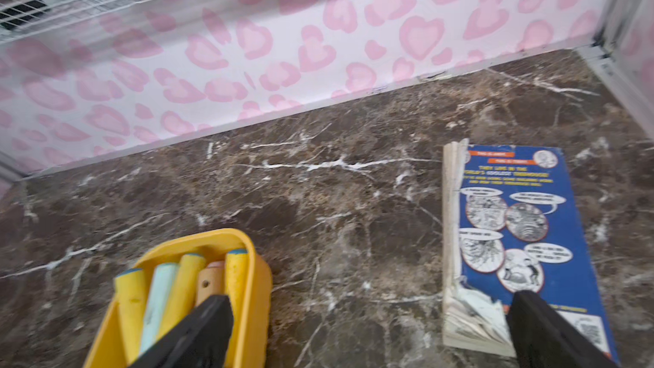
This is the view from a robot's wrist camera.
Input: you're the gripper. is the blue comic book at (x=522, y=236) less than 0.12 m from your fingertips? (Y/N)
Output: N
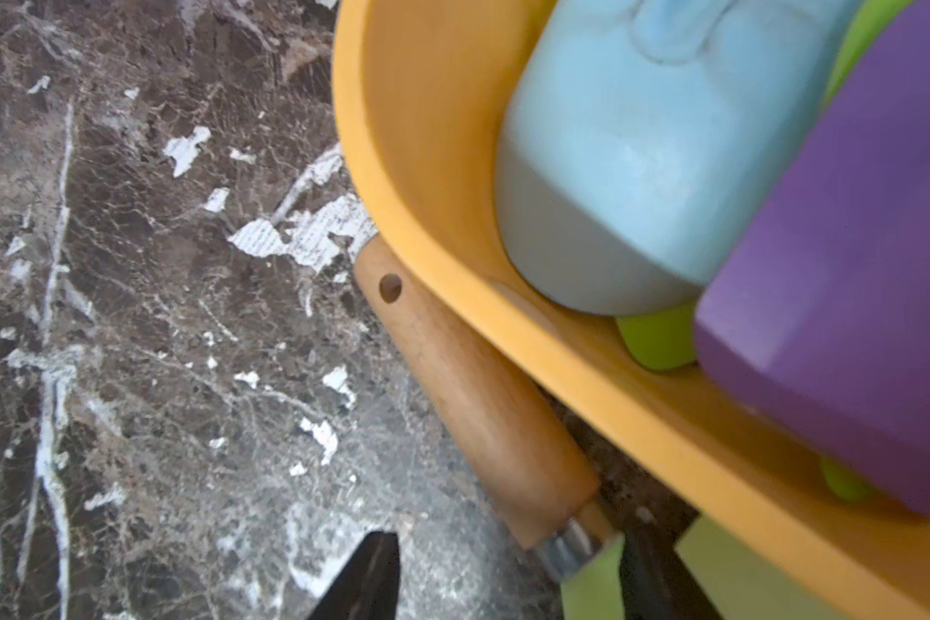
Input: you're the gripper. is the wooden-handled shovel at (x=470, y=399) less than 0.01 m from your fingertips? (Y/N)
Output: N
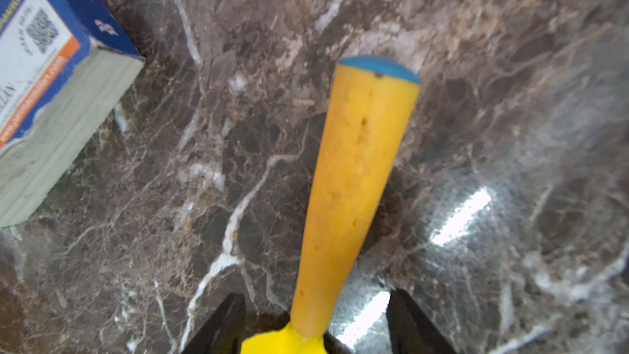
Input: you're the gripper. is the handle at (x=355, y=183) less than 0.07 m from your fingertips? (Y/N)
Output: Y
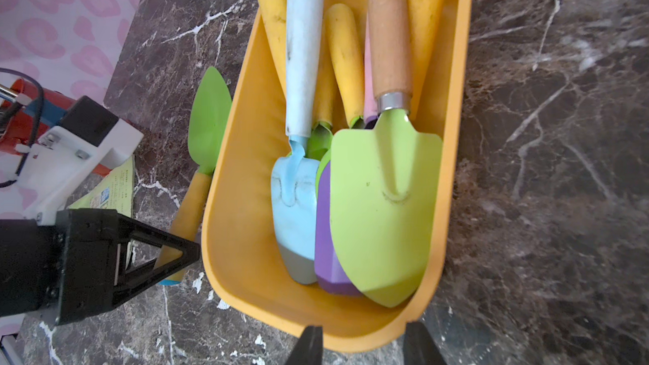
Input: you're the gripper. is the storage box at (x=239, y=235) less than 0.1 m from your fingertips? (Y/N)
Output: N
